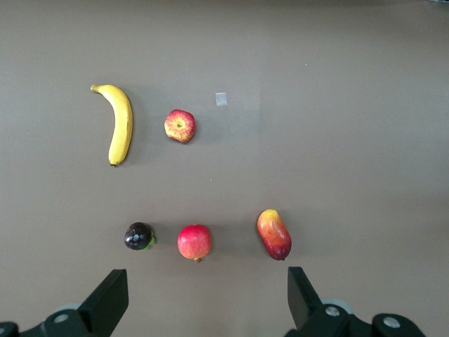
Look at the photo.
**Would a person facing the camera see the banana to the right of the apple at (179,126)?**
yes

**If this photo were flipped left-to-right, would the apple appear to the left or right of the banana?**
left

